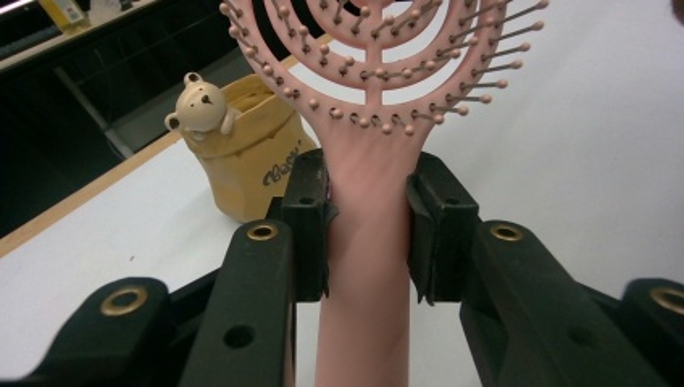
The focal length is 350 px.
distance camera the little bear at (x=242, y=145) 210 mm
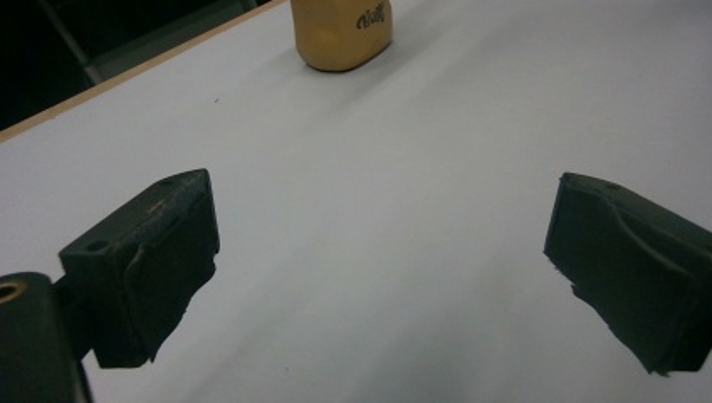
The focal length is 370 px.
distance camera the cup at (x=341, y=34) 272 mm
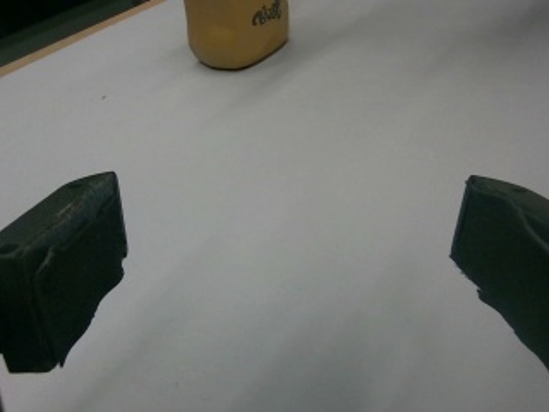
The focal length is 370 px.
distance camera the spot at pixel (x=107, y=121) 264 mm
